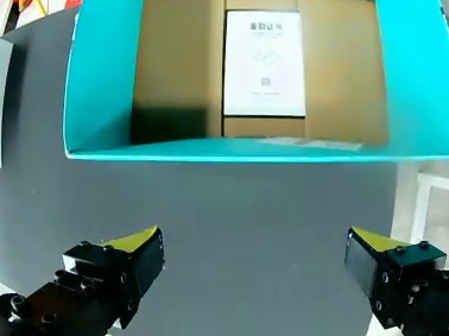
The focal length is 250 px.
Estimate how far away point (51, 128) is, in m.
0.34
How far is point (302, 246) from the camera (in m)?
0.35
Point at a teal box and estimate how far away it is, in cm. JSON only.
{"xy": [101, 42], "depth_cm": 23.9}
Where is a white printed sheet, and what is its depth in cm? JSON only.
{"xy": [264, 63], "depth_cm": 34.8}
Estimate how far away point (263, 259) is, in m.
0.35
